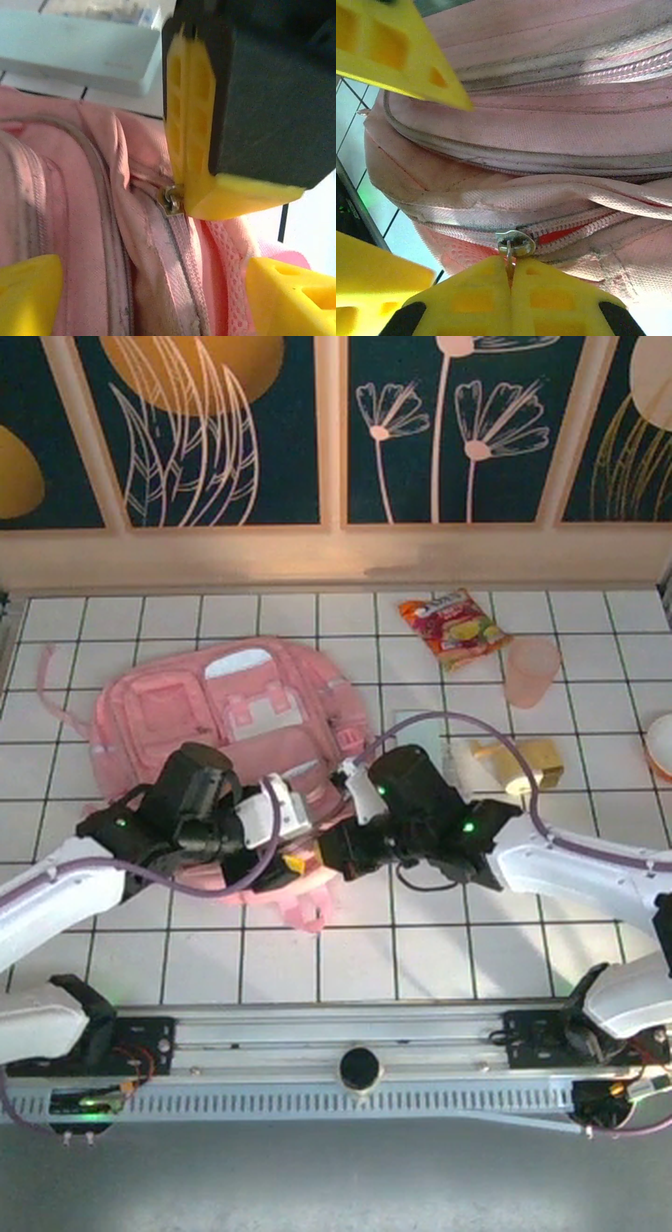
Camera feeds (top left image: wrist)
Question: how much to move the arm left or right and up or down so it lines up with the pale blue-green pencil case @ (x=67, y=50)
Answer: Left by 0.083 meters and up by 0.057 meters.

Question: Looking down the gripper's axis, how far ahead of the tips is the pale blue-green pencil case @ (x=67, y=50)?
Answer: 0.222 meters.

